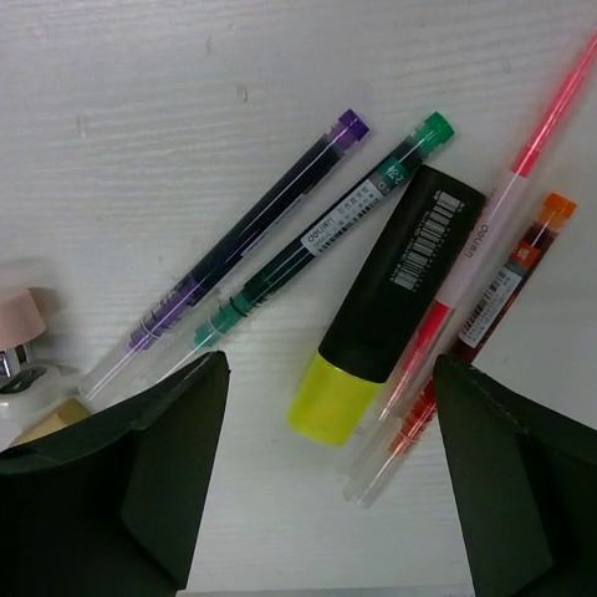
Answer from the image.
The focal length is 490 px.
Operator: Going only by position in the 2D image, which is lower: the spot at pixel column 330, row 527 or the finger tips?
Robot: The spot at pixel column 330, row 527
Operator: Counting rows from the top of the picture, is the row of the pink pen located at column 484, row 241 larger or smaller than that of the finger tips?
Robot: Smaller
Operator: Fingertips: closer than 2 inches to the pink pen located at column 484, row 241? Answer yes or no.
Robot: No
